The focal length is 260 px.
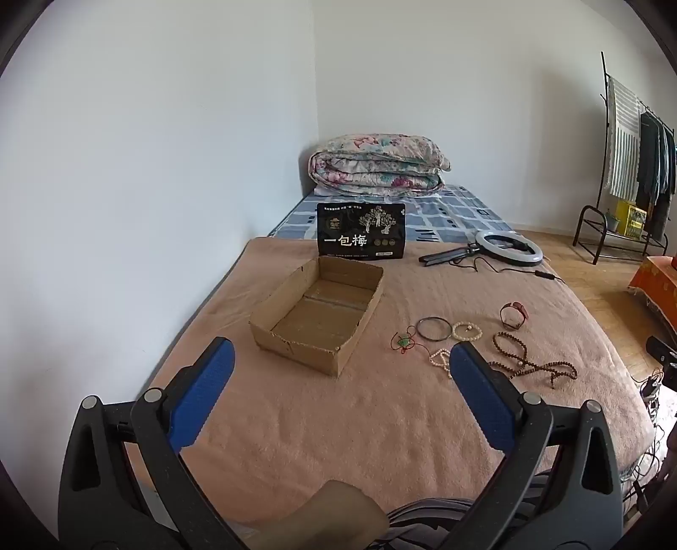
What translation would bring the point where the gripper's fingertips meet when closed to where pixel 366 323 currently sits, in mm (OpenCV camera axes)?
(49, 67, 334)

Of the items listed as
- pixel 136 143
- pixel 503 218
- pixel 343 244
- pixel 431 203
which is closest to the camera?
pixel 136 143

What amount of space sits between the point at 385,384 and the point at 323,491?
0.619 ft

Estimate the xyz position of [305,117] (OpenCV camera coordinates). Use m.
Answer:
(-0.192, -0.842, 1.294)

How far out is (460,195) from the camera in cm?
139.9

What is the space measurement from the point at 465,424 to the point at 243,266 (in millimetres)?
632

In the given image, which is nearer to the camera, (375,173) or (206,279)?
(206,279)

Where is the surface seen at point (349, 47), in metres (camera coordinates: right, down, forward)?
(0.065, -1.463, 1.282)

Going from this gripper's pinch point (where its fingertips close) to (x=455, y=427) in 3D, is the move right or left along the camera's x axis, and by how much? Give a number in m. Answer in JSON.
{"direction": "right", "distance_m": 0.160}

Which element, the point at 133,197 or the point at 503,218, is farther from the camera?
the point at 503,218

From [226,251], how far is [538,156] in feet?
6.998

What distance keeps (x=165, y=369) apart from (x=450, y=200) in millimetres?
1418

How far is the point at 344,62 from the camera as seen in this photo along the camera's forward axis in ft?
4.413

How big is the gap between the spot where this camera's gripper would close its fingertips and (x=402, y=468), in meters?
0.256

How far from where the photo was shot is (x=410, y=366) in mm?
393

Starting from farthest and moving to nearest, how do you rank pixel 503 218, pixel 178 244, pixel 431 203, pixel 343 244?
pixel 503 218
pixel 431 203
pixel 343 244
pixel 178 244

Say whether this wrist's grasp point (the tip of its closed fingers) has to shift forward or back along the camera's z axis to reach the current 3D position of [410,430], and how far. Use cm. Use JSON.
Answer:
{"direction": "forward", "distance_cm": 16.3}

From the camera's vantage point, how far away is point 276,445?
0.281 metres

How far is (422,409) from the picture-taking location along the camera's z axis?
32.1cm

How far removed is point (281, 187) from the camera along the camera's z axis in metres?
1.048

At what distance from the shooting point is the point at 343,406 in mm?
336

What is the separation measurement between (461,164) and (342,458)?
185.3 cm

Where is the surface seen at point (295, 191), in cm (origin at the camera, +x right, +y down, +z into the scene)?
(-21.6, -37.3, 124.2)

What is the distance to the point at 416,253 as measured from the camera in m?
0.733

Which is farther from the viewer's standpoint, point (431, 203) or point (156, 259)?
point (431, 203)

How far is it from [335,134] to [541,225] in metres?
1.807

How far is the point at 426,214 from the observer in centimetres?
108.5
